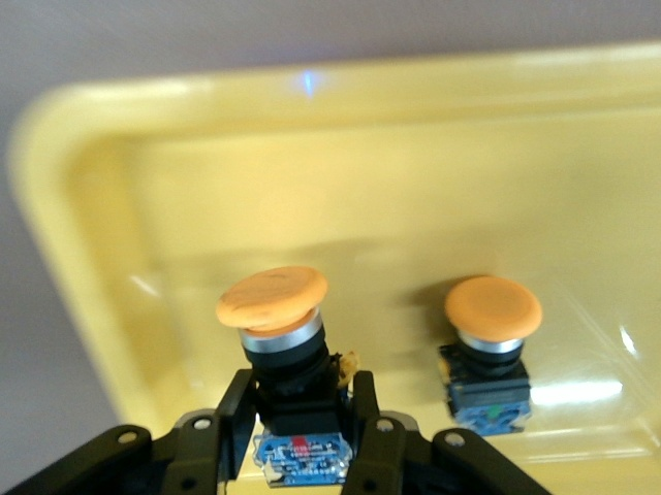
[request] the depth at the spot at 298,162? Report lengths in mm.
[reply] 168 mm
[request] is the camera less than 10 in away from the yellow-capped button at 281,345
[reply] yes
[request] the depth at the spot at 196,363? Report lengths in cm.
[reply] 21.3 cm
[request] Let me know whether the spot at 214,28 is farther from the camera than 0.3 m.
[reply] no
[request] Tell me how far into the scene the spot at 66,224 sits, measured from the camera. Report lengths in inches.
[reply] 5.7 in
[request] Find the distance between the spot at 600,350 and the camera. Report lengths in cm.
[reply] 22.0 cm
